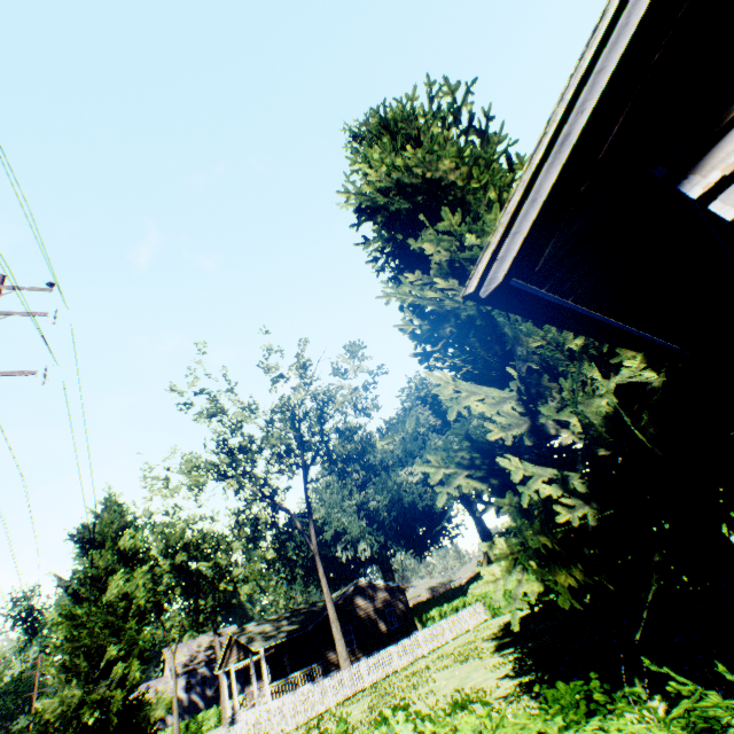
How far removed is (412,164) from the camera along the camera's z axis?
40.1ft

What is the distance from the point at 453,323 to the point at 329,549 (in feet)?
135

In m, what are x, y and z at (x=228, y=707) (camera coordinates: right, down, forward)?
(-12.19, 30.00, 32.38)

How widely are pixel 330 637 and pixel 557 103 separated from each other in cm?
3812

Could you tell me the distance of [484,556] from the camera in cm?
5516

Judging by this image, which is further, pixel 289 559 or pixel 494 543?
pixel 289 559

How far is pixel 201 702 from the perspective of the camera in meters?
52.7

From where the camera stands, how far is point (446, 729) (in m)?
2.78

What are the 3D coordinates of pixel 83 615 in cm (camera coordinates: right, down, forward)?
(-1602, 1402, 2072)

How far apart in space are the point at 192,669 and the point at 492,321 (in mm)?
70467

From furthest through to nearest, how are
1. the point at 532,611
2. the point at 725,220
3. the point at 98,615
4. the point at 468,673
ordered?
the point at 98,615 > the point at 468,673 > the point at 532,611 > the point at 725,220

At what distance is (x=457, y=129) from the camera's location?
12266 millimetres

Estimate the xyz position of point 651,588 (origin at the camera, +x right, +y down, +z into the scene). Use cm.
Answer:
(429, 334, 553)

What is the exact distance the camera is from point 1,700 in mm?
65688

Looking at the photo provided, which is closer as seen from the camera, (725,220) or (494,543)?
(725,220)

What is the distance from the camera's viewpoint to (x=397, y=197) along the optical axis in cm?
1195

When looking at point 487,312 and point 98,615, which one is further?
point 98,615

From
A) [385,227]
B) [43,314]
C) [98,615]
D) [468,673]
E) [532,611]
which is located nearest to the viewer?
[43,314]

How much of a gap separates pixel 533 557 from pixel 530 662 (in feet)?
31.4

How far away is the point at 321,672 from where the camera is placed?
3012 centimetres

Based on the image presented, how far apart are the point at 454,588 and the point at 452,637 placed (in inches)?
1868

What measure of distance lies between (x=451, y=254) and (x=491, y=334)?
8.33 feet

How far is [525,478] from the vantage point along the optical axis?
903 centimetres
